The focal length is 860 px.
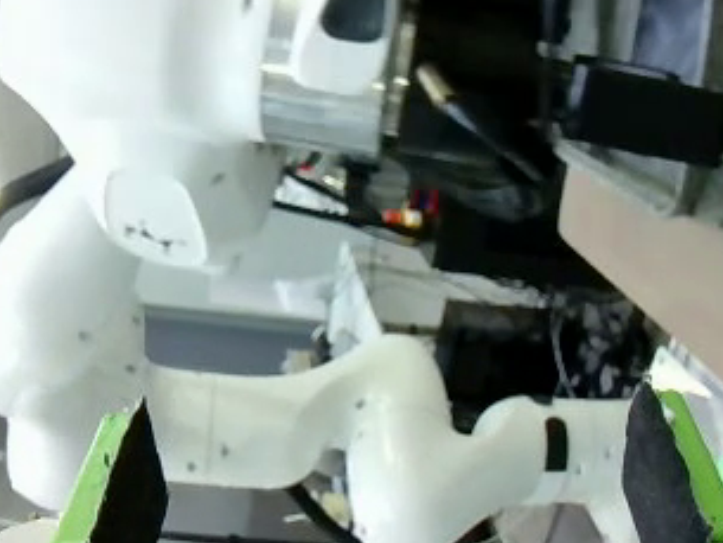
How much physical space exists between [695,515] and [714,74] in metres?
0.564

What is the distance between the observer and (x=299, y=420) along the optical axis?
80.9 cm

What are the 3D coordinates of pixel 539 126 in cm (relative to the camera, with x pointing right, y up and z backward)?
(6.9, 5.5, -32.8)

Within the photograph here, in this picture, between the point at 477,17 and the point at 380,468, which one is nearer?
the point at 477,17

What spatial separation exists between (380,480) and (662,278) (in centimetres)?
32.0

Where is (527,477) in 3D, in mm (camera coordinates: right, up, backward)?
(164, -205, -837)

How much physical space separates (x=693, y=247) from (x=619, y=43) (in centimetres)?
24.6

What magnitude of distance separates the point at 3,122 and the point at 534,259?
10.490ft

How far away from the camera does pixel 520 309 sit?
10.105 ft

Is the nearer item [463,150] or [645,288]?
[463,150]

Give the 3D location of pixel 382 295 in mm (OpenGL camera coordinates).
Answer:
(76, -85, -3091)

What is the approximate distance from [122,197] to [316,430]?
470 millimetres

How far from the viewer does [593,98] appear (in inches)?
12.24

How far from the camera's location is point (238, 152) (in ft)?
1.240

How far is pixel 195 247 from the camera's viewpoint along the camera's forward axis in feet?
1.318

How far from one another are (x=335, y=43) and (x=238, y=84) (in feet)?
0.149

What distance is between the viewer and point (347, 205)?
2.201 meters

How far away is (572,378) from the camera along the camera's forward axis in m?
2.826

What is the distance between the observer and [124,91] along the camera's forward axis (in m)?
0.337

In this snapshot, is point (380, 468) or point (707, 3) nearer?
point (707, 3)

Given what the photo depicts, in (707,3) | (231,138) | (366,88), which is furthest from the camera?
(707,3)

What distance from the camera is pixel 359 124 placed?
33.5 cm

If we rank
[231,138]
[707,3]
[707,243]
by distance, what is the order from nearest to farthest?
[231,138]
[707,3]
[707,243]
